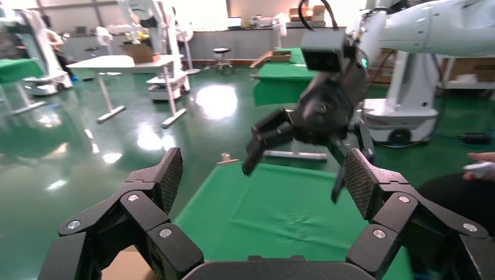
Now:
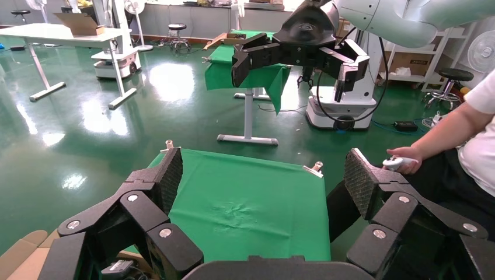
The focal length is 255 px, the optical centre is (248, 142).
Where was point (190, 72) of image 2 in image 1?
[232, 91]
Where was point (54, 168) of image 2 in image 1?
[113, 182]
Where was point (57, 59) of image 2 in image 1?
[118, 87]
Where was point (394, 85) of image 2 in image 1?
[457, 94]
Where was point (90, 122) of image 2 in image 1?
[146, 141]
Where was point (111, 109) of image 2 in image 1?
[164, 128]
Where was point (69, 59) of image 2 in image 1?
[128, 86]
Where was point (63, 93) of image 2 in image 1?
[123, 115]
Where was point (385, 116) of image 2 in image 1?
[450, 129]
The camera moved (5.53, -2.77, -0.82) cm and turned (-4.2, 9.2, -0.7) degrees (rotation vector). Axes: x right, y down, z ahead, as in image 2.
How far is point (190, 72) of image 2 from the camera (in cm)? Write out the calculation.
Match in image 1: (232, 91)
Lens distortion: small
With the camera's turn undone = (232, 91) rotated by (4.2, -9.2, 0.7) degrees = (190, 69)
Disparity in y = 69 − 72 = -3 px, too small to triangulate
Depth by eye ≈ 369.7 cm
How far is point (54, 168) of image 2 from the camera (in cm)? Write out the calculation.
Match in image 1: (113, 182)
Lens distortion: small
With the camera's turn undone = (113, 182) rotated by (4.2, -9.2, 0.7) degrees = (56, 164)
Disparity in y = 164 − 168 = -4 px, too small to triangulate
Depth by eye ≈ 187.6 cm
